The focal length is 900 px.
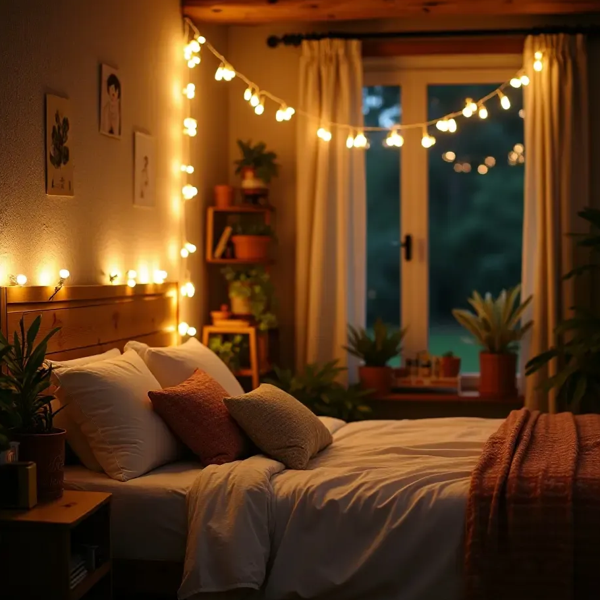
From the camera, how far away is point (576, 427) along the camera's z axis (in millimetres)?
3586

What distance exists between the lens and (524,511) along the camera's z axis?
8.99 ft

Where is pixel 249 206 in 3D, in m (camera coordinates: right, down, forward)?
(-0.29, -0.55, 5.32)

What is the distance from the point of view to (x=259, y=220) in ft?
18.7

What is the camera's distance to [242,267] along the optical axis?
213 inches

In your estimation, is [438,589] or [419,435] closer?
[438,589]

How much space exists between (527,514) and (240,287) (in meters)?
2.78

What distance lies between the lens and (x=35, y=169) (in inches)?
128

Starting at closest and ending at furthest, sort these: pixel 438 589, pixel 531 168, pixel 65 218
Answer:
pixel 438 589, pixel 65 218, pixel 531 168

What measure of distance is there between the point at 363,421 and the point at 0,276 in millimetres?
1912

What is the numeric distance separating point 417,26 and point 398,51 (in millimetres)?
197

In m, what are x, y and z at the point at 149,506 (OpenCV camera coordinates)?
(-0.50, 0.68, 2.98)

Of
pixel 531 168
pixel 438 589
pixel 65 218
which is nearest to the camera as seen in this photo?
pixel 438 589

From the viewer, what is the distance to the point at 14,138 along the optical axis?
3099 mm

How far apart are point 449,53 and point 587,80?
839 millimetres

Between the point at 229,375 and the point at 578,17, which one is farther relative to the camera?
the point at 578,17

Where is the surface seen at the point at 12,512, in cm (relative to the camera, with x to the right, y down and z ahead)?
(-80, 59, 252)

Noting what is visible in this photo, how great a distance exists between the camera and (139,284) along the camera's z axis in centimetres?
421

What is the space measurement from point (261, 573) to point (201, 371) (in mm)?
1046

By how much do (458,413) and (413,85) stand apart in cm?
207

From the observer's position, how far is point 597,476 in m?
2.80

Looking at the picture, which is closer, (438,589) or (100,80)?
(438,589)

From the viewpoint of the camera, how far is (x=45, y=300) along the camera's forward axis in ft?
10.6
